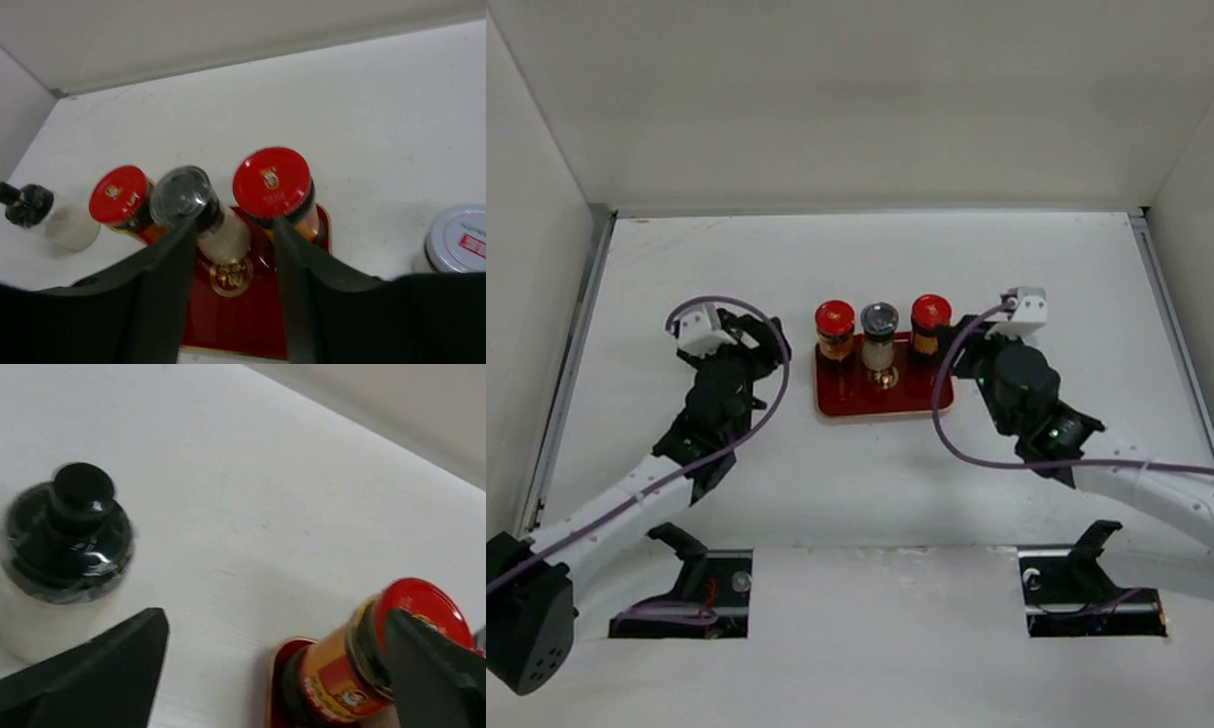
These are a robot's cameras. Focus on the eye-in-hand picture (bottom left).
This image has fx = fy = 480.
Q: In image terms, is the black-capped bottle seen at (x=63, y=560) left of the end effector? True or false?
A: True.
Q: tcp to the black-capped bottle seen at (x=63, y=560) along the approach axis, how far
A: Approx. 2.0 in.
